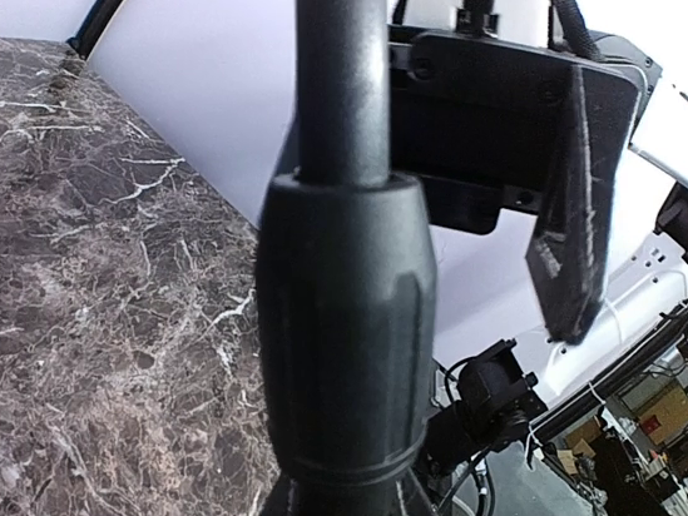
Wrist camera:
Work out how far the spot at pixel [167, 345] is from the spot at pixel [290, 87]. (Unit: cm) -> 39.8cm.
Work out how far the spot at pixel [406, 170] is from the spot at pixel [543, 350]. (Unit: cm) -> 29.6cm.
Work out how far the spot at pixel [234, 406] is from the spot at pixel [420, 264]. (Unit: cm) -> 30.6cm.
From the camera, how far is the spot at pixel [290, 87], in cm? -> 55.9cm.
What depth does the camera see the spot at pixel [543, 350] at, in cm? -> 36.3cm.
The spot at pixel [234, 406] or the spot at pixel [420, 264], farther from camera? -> The spot at pixel [234, 406].
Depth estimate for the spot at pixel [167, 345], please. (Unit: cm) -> 30.8cm.
